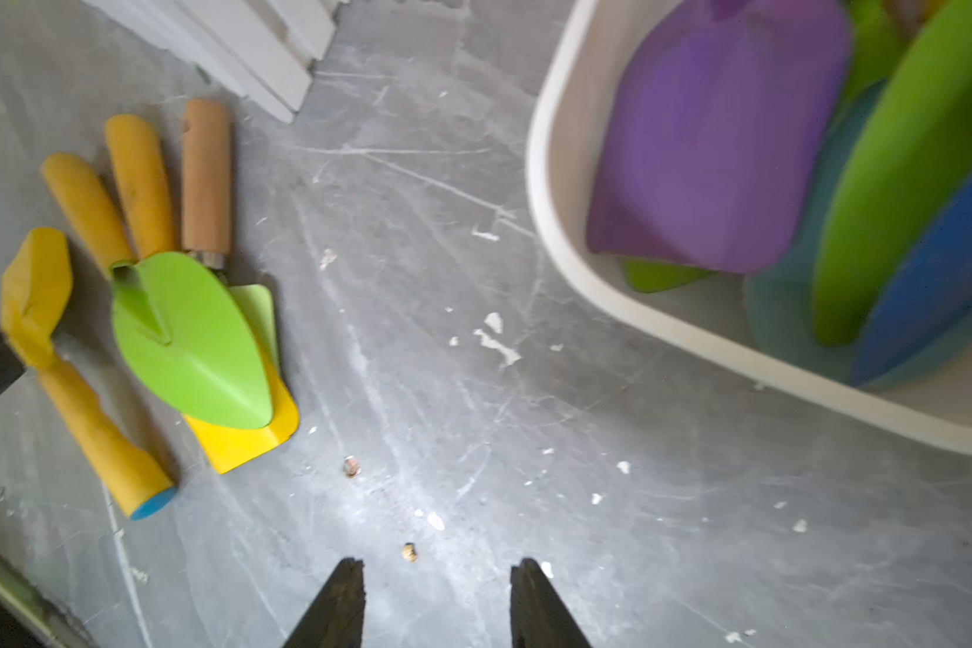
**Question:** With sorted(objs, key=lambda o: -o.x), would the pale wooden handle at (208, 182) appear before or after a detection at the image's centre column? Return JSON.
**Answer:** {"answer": "after"}

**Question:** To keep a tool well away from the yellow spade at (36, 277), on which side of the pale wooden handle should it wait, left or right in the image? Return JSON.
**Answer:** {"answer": "right"}

